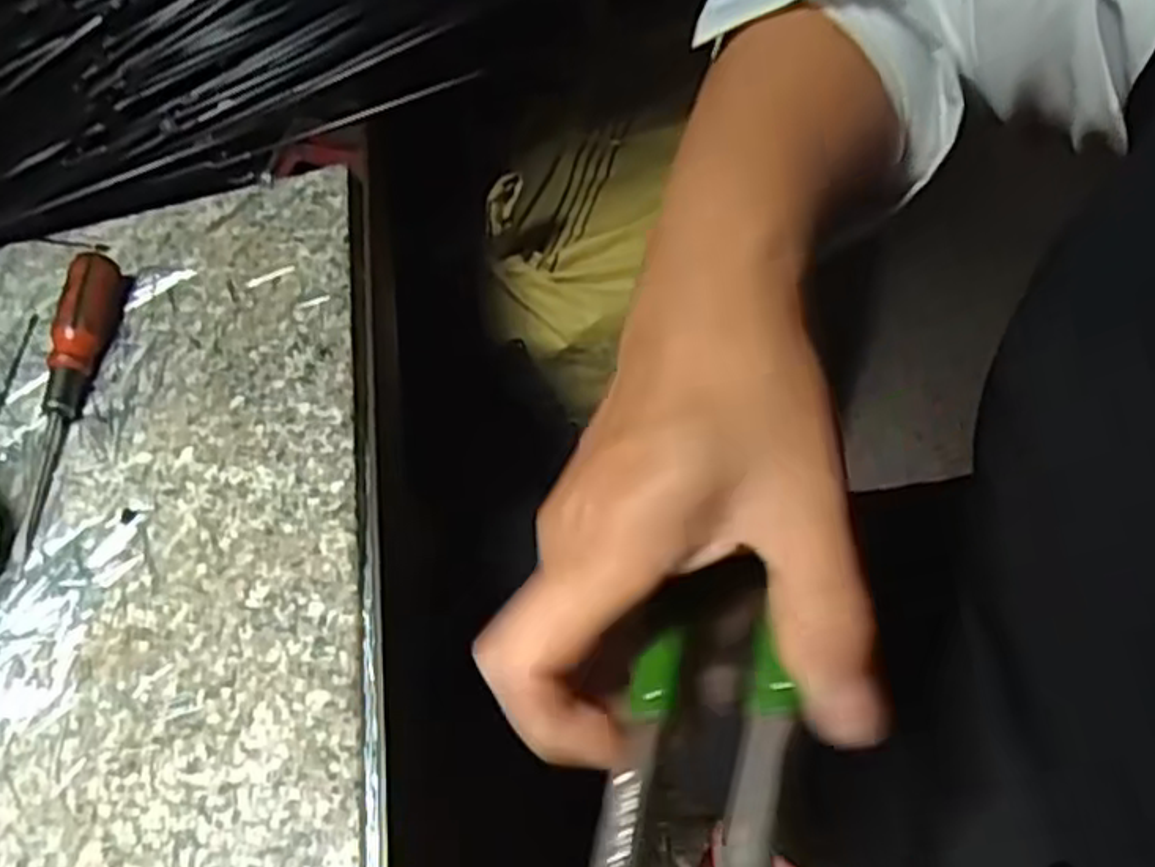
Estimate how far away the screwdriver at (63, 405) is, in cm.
40.9
